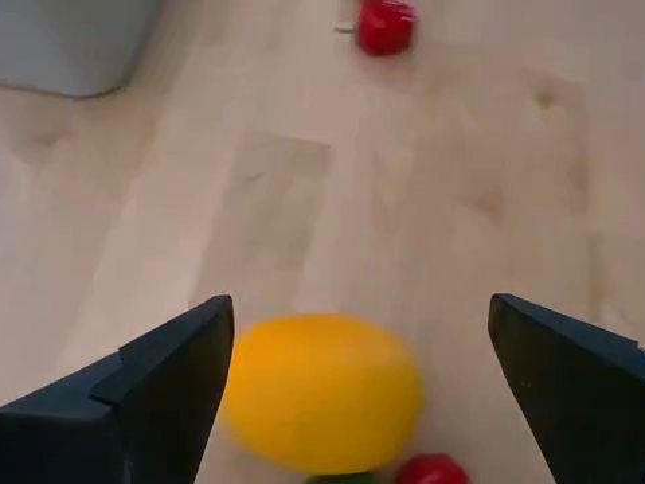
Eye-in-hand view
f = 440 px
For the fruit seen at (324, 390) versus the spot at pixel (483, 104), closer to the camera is the fruit seen at (324, 390).
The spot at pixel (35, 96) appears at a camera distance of 23.6 centimeters.
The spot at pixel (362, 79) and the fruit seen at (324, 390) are 18.4 centimeters apart.
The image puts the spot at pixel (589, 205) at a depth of 23.1 centimeters.
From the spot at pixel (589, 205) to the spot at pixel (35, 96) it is 30.5 centimeters.
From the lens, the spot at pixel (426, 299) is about 20.6 centimeters away.
